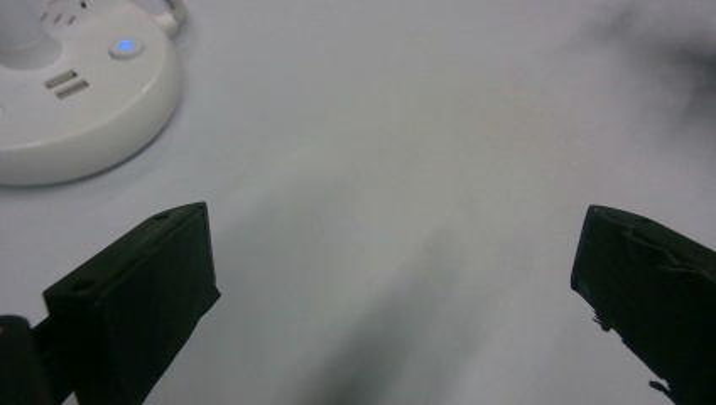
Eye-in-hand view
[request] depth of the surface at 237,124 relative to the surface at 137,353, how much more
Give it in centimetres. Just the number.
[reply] 14.0
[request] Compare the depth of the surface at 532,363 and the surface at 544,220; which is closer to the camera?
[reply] surface at 532,363
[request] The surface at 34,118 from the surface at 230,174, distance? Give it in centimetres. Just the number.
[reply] 8.1
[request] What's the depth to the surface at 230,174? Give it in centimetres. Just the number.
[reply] 18.6
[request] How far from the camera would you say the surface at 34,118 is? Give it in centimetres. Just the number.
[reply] 15.3
